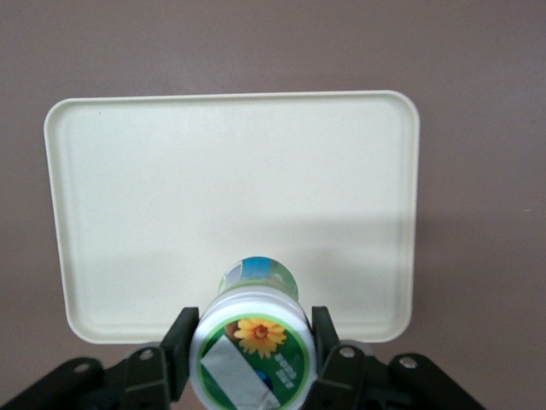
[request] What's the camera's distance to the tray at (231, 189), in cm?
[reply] 35.2 centimetres
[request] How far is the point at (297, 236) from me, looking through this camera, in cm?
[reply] 35.8 centimetres
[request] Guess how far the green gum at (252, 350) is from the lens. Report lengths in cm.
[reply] 13.2 centimetres
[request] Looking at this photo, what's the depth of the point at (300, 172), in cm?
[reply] 34.8 centimetres
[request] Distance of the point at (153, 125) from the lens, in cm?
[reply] 34.5 centimetres
